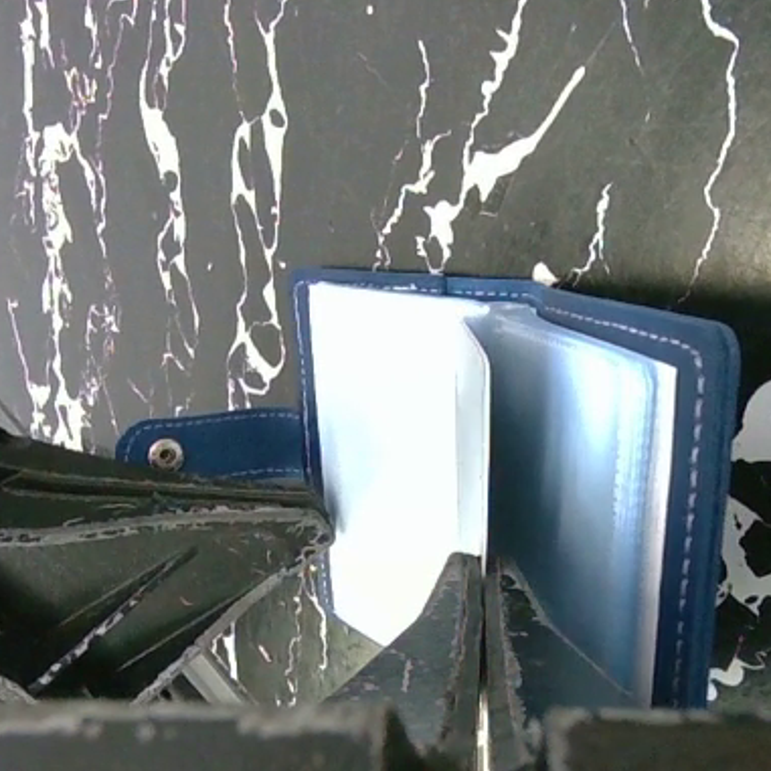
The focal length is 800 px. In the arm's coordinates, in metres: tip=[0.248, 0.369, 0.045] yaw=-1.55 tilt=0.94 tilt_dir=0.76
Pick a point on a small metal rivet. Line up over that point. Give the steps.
Small metal rivet: at (166, 452)
Spot straight below the gripper: (587, 539)
Offset right in the picture ≈ -0.104 m
Offset up in the picture ≈ 0.012 m
Picture right, in the arm's axes = (cos(yaw), sin(yaw)) = (cos(-1.55), sin(-1.55)) = (0.021, -1.000)
Picture up, in the arm's axes = (-sin(yaw), cos(yaw)) = (1.000, 0.021)
Move = offset right · picture right + offset up · picture up = -0.104 · (0.021, -1.000) + 0.012 · (1.000, 0.021) = (0.010, 0.104) m
Target = tip + move = (0.248, 0.369) + (0.010, 0.104) = (0.258, 0.473) m
Distance to move = √(0.010² + 0.104²) = 0.104 m
Lined up before moving (within 0.02 m)? 0.104 ≥ 0.02, so no
